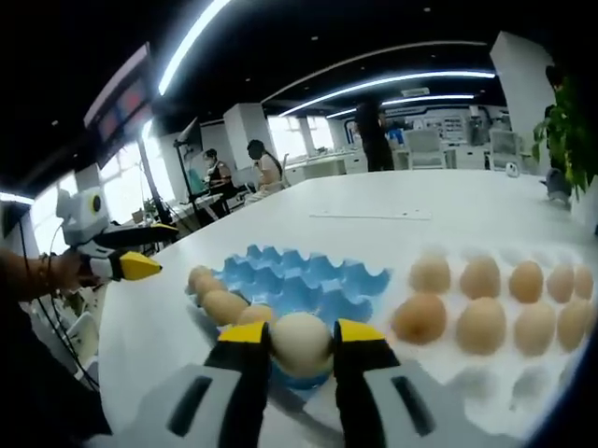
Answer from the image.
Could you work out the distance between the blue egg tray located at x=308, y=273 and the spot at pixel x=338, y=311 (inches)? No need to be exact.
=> around 3in
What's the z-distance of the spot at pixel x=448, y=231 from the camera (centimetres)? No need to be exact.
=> around 26cm
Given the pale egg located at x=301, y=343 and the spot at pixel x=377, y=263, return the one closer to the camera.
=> the pale egg located at x=301, y=343
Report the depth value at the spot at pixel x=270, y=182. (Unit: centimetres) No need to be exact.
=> around 224cm
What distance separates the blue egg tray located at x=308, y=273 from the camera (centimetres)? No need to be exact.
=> around 22cm
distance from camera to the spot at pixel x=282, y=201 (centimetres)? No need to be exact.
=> around 76cm
